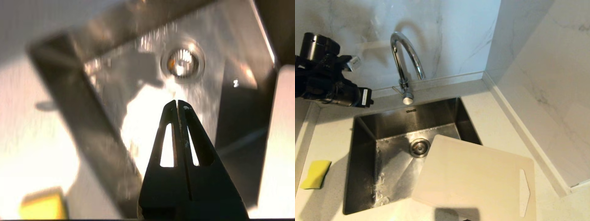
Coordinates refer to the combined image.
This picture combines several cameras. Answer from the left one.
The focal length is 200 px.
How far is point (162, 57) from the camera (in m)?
0.497
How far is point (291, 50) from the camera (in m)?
0.478
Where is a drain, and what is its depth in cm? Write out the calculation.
Pixel: (183, 59)
Opposite edges: (160, 65), (203, 57)
Size in the image = sqrt((203 - 160)^2 + (65 - 57)^2) = 44 px
Real size: about 11.3 cm
Depth = focal length * real size / size in the image = 200 * 11.3 / 44 = 51.4 cm
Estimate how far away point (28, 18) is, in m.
0.273
